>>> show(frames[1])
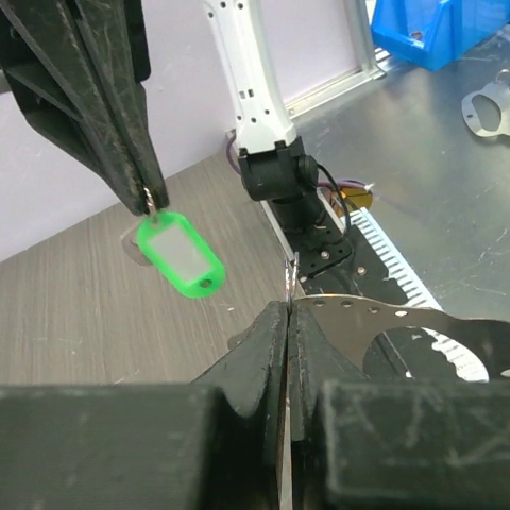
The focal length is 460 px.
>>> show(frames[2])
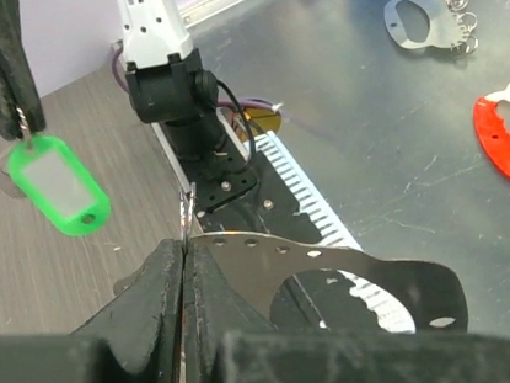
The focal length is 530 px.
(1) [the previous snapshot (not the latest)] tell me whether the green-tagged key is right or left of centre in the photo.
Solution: Left.
